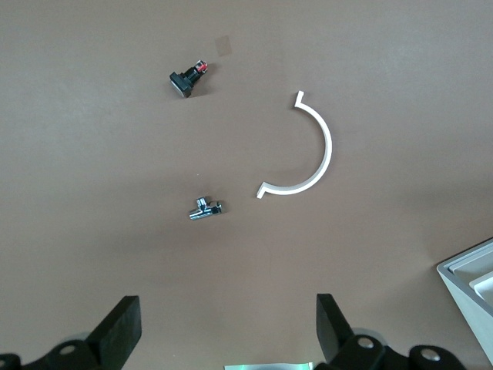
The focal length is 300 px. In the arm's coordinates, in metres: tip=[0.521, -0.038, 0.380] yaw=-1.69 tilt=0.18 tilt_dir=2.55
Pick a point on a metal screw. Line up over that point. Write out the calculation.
Metal screw: at (428, 354)
Spot straight below the gripper: (261, 169)
Offset right in the picture ~ 0.074 m
Offset up in the picture ~ 0.025 m (measured in the arm's xy plane; from this camera angle, the point appears below the landing spot)
Picture right, in the arm's axes = (cos(yaw), sin(yaw)) = (cos(-1.69), sin(-1.69)) = (-0.119, -0.993)
Picture up, in the arm's axes = (-sin(yaw), cos(yaw)) = (0.993, -0.119)
Move = offset right * picture right + offset up * picture up = 0.074 * (-0.119, -0.993) + 0.025 * (0.993, -0.119) = (0.016, -0.076) m
Goal = tip + move = (0.521, -0.038) + (0.016, -0.076) = (0.537, -0.114) m
Length of the move = sqrt(0.016**2 + (-0.076)**2) = 0.078 m
Lined up already (within 0.02 m)? 0.078 >= 0.02, so no
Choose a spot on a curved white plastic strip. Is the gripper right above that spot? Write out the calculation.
Curved white plastic strip: at (281, 190)
Spot straight below the gripper: (261, 169)
Offset right in the picture ~ 0.037 m
Offset up in the picture ~ -0.036 m
Picture right, in the arm's axes = (cos(yaw), sin(yaw)) = (cos(-1.69), sin(-1.69)) = (-0.119, -0.993)
Picture up, in the arm's axes = (-sin(yaw), cos(yaw)) = (0.993, -0.119)
Move = offset right * picture right + offset up * picture up = 0.037 * (-0.119, -0.993) + (-0.036) * (0.993, -0.119) = (-0.040, -0.032) m
Goal = tip + move = (0.521, -0.038) + (-0.040, -0.032) = (0.481, -0.070) m
Length of the move = sqrt((-0.040)**2 + (-0.032)**2) = 0.051 m
Lined up (within 0.02 m)? 0.051 >= 0.02, so no
